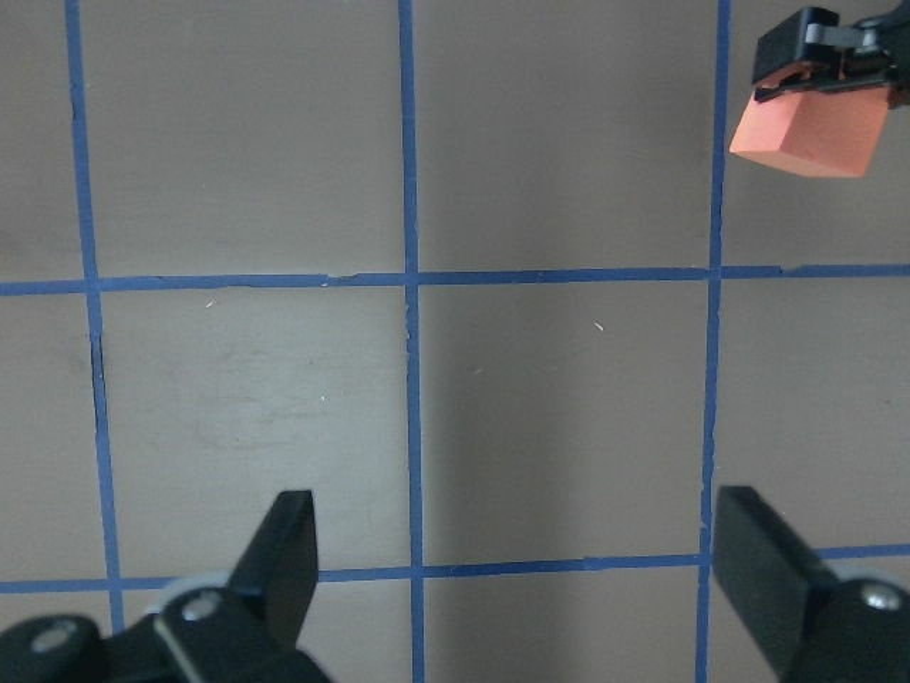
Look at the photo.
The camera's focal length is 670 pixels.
<question>For the orange block, what's the left/right correction for the gripper?</question>
<answer>Best guess: 6.9 inches right.</answer>
<question>As viewed from the wrist camera, by how much is the orange block above or below the gripper's line?</question>
<answer>Nudge it 4.2 inches up.</answer>
<question>distance camera the orange block</question>
<answer>It's about 14.8 inches away.</answer>
